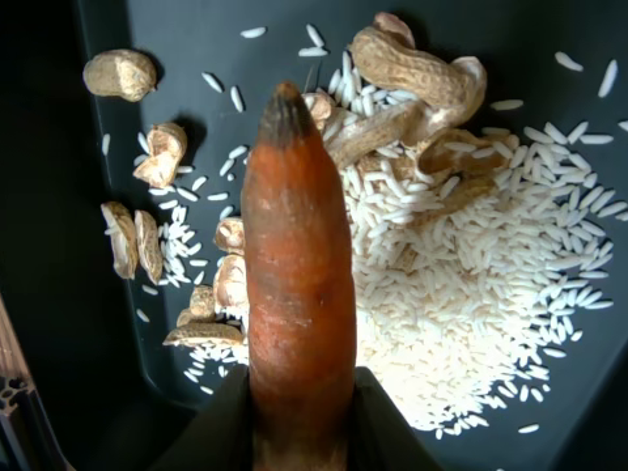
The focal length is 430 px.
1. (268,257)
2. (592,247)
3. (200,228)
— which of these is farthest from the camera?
(200,228)

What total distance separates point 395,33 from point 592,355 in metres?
0.110

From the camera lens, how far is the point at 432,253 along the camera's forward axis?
12.1 cm

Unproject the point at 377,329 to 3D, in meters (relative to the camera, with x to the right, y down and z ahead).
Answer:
(0.020, 0.030, 0.138)

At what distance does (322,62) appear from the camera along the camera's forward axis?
4.15 inches

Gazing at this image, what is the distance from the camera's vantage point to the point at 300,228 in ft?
0.215

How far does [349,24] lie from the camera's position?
100 millimetres

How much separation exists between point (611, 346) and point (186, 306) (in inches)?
5.46

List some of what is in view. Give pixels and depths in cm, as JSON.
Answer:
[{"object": "orange-brown sausage stick", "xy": [297, 249], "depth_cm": 6.6}]

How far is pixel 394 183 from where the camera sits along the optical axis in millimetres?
112

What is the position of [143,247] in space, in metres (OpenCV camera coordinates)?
(-0.059, 0.004, 0.144)

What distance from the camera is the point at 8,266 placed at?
11.0cm

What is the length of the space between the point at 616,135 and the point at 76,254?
0.502ft

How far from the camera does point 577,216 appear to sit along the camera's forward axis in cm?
10.9

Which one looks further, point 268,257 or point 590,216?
point 590,216

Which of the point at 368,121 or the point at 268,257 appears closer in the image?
the point at 268,257

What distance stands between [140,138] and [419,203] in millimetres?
85

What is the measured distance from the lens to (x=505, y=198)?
0.110m
